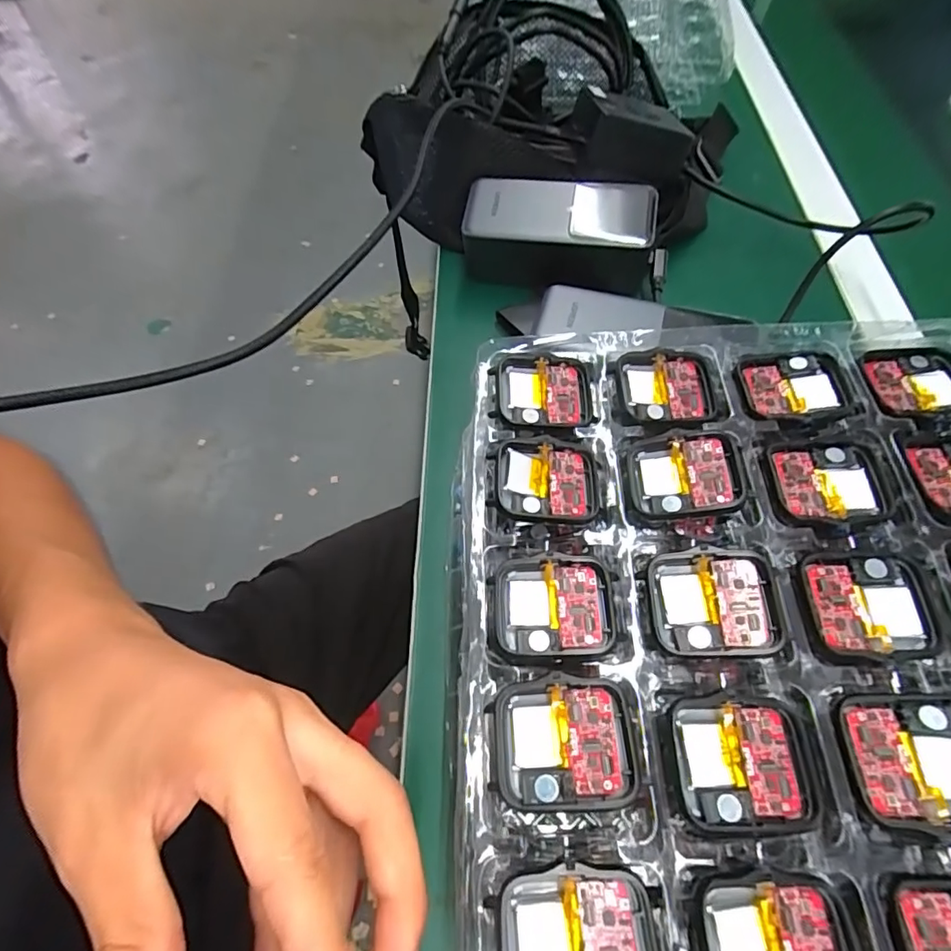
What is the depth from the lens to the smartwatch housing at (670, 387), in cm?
24.0
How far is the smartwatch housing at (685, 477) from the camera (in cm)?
21.5
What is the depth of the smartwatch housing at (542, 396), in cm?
24.2
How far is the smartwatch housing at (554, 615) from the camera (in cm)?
19.7
